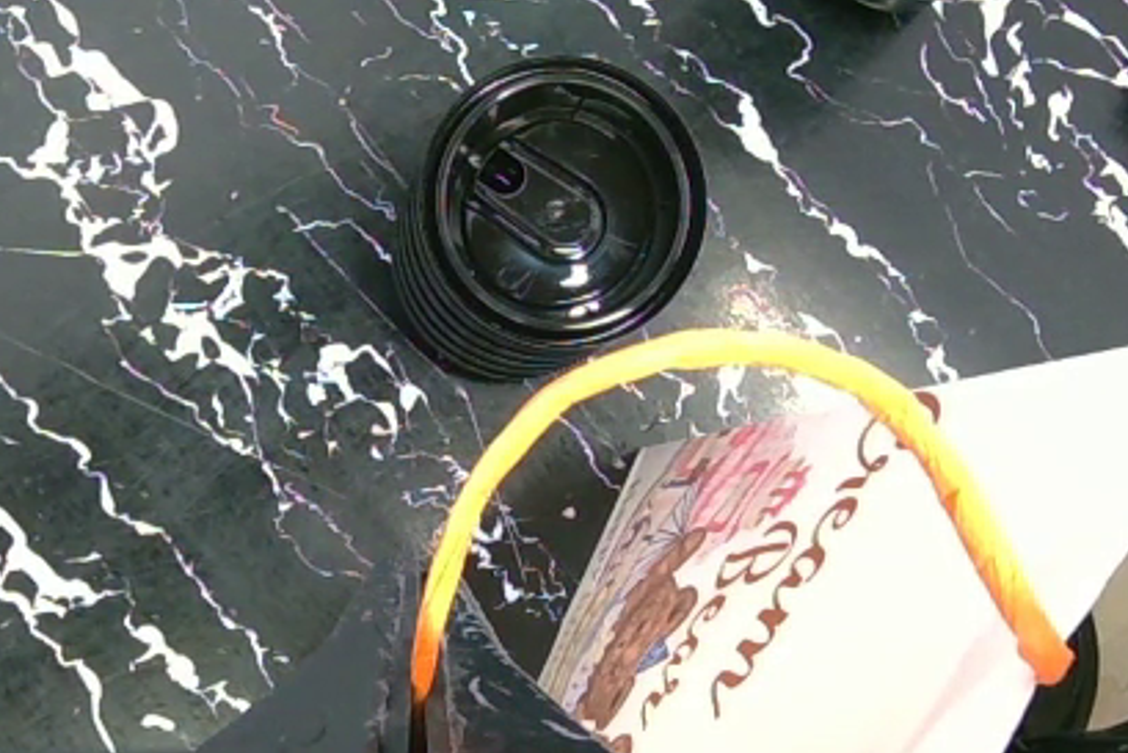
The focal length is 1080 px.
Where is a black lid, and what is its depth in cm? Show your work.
Position in the image: (552, 230)
Endpoints: (423, 177), (685, 272)
Size in pixels = √((685 - 423)² + (272 - 177)²) = 279 px
Actual size ≈ 8.6 cm
Depth = focal length · actual size / size in pixels = 1080 · 8.6 / 279 = 33.3 cm
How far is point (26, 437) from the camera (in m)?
0.380
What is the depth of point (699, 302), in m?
0.419
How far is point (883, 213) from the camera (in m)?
0.433
